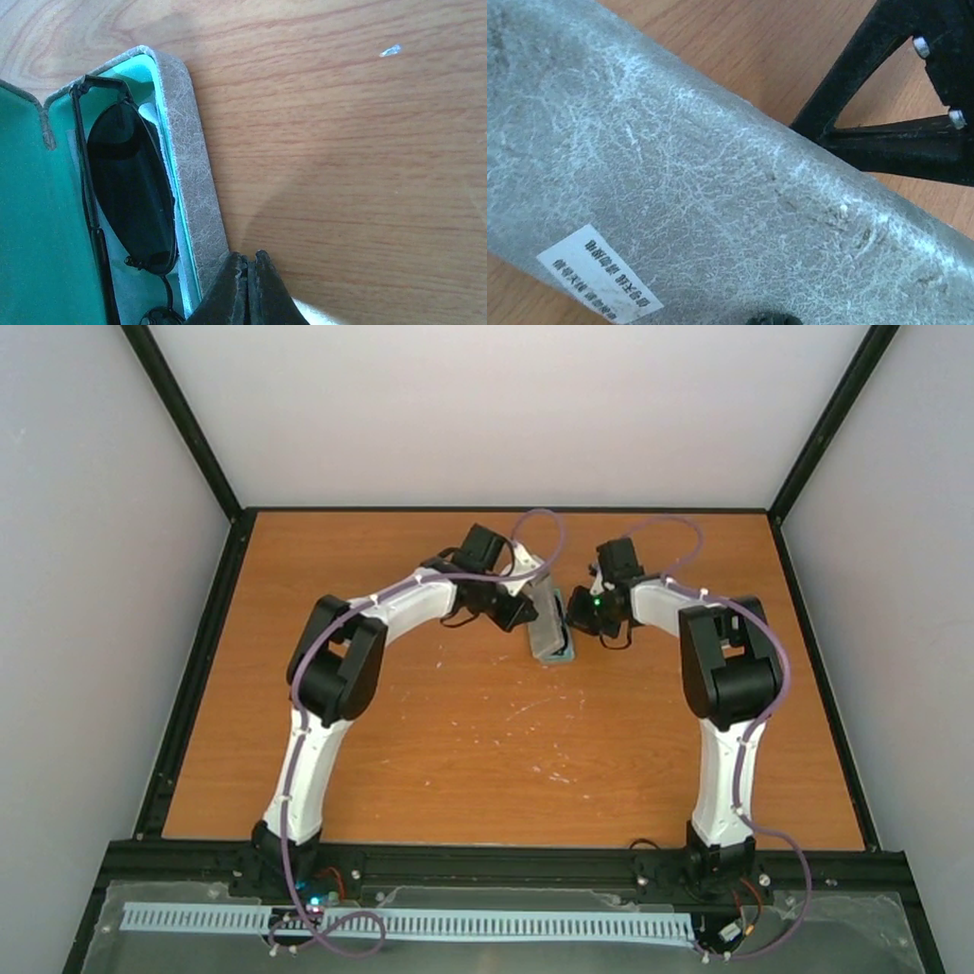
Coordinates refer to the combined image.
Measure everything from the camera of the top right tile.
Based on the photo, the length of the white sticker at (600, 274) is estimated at 2.6 centimetres.
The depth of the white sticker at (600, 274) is 9.8 centimetres.
